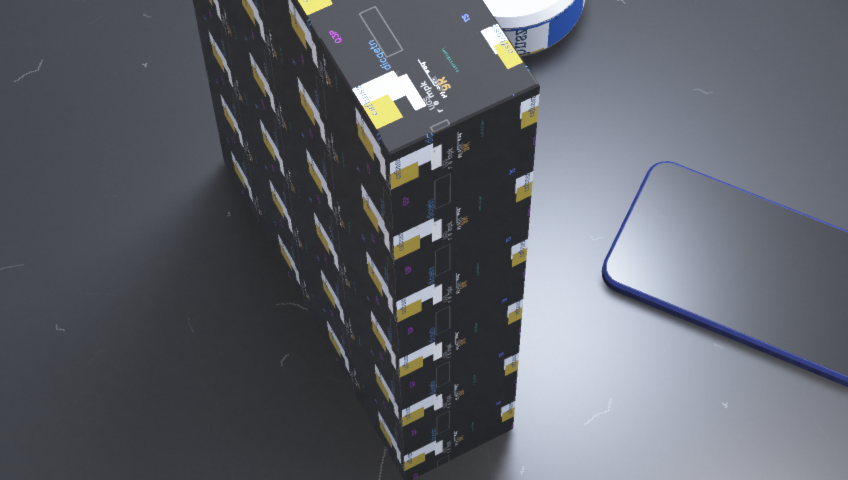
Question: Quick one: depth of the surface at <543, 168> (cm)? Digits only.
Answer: 99.0

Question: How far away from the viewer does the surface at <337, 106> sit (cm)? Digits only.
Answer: 69.0

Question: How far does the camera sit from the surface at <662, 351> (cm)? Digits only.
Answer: 94.1

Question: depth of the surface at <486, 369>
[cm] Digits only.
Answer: 84.5

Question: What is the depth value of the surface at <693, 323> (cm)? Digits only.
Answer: 94.6

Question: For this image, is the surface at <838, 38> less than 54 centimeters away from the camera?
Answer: no

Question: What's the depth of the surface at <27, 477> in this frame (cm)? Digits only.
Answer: 91.4

